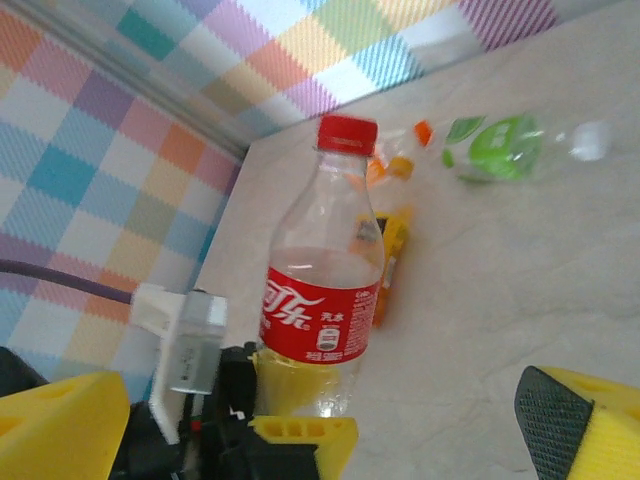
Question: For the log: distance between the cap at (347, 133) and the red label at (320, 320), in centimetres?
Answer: 9.4 centimetres

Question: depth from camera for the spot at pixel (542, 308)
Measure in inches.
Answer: 13.2 inches

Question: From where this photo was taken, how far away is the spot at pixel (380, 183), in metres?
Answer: 0.531 metres

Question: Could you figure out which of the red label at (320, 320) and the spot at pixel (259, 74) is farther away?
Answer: The spot at pixel (259, 74)

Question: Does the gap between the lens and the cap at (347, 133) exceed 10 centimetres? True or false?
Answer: True

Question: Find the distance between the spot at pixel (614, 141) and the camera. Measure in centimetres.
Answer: 35.1 centimetres

